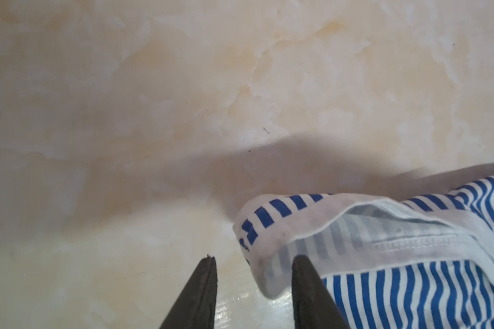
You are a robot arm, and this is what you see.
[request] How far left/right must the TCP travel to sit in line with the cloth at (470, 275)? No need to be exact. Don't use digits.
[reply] right: six inches
